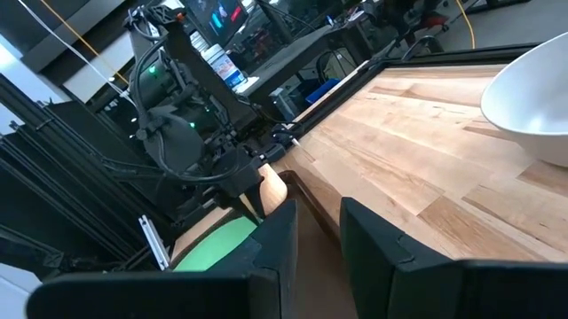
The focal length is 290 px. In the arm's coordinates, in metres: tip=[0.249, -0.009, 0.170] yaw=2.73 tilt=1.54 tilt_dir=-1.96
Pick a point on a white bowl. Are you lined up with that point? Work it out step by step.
White bowl: at (525, 94)
Where the gripper would land, going straight down: below the picture
Offset right in the picture: about 0.197 m
Offset up in the picture: about 0.222 m
Picture right, in the arm's axes = (cos(yaw), sin(yaw)) = (cos(2.73), sin(2.73)) = (-0.916, 0.400)
Picture up, in the arm's axes = (-sin(yaw), cos(yaw)) = (-0.400, -0.916)
Move = offset right * picture right + offset up * picture up = 0.197 * (-0.916, 0.400) + 0.222 * (-0.400, -0.916) = (-0.269, -0.125) m
Goal = tip + move = (0.249, -0.009) + (-0.269, -0.125) = (-0.020, -0.134) m
Length of the move = sqrt((-0.269)^2 + (-0.125)^2) = 0.297 m
Lined up (within 0.02 m)? 0.297 >= 0.02, so no
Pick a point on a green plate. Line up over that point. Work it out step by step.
Green plate: at (225, 238)
Where the gripper would land, going straight down: below the picture
Offset right in the picture: about -0.267 m
Offset up in the picture: about 0.324 m
Picture right, in the arm's axes = (cos(yaw), sin(yaw)) = (cos(2.73), sin(2.73)) = (-0.916, 0.400)
Picture up, in the arm's axes = (-sin(yaw), cos(yaw)) = (-0.400, -0.916)
Move = offset right * picture right + offset up * picture up = -0.267 * (-0.916, 0.400) + 0.324 * (-0.400, -0.916) = (0.115, -0.404) m
Goal = tip + move = (0.249, -0.009) + (0.115, -0.404) = (0.364, -0.413) m
Length of the move = sqrt(0.115^2 + (-0.404)^2) = 0.420 m
Lined up to begin with (within 0.02 m)? 0.420 >= 0.02, so no
